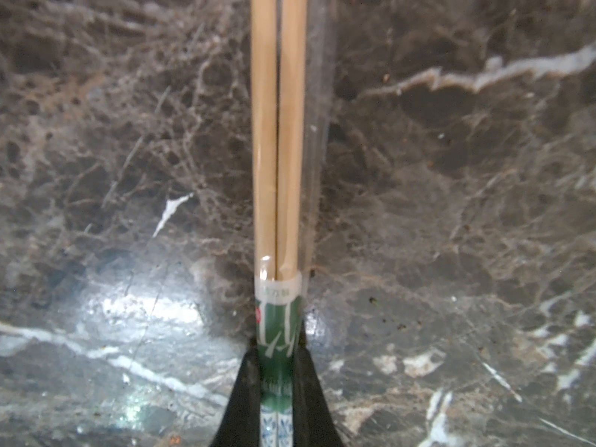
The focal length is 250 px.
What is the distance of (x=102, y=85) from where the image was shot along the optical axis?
63 millimetres

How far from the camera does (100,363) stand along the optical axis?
0.088m

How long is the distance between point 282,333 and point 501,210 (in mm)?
83

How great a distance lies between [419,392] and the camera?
11.1cm

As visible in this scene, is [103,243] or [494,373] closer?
[103,243]

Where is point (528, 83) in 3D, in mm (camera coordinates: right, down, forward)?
(66, -38, 78)

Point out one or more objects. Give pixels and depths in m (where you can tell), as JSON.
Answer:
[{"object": "packaging", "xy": [317, 135], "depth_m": 0.074}, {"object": "disposable chopsticks", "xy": [283, 154]}]

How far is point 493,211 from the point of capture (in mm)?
89

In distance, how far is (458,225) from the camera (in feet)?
0.293

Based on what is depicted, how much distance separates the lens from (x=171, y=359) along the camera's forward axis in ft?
0.299

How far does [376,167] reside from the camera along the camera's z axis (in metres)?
0.080

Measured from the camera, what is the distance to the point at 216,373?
3.76 inches

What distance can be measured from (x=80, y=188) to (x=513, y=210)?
0.139 m

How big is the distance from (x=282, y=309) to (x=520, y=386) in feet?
0.371

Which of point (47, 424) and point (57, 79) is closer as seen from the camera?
point (57, 79)

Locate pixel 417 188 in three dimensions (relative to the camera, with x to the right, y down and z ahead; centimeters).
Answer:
(3.8, -1.0, 8.3)

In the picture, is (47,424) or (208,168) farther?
(47,424)

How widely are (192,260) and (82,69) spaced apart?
0.189 ft
